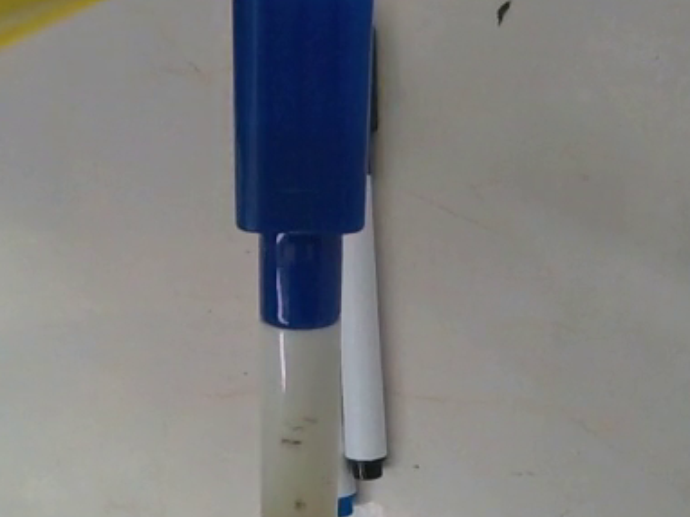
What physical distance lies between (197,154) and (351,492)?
101mm

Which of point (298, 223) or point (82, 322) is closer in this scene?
point (298, 223)

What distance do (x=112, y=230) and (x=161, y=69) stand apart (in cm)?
5.0

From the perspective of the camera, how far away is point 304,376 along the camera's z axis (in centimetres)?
7.5

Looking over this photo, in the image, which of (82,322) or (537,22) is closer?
(537,22)

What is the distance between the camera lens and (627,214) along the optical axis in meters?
0.15

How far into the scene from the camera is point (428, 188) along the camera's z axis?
0.17 m

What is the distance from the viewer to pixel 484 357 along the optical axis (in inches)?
6.37

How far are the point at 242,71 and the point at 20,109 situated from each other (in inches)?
7.79

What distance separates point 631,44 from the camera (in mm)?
148

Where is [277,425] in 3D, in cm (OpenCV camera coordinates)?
(-0.8, 1.8, 7.7)

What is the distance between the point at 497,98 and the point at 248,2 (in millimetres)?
105

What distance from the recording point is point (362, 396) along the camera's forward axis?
0.17 metres

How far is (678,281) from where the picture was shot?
144 mm

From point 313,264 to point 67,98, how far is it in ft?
0.60

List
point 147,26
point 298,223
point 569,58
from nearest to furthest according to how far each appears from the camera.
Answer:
point 298,223, point 569,58, point 147,26

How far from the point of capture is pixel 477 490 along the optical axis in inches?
6.41

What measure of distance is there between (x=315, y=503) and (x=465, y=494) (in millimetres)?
95

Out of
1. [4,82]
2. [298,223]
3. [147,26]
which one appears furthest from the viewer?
[4,82]

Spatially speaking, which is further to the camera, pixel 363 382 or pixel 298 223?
pixel 363 382

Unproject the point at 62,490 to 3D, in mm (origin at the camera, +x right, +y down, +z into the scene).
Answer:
(-97, 79, 231)

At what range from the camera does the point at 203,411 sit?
200 millimetres

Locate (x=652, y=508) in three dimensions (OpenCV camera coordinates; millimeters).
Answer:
(63, 51, 146)
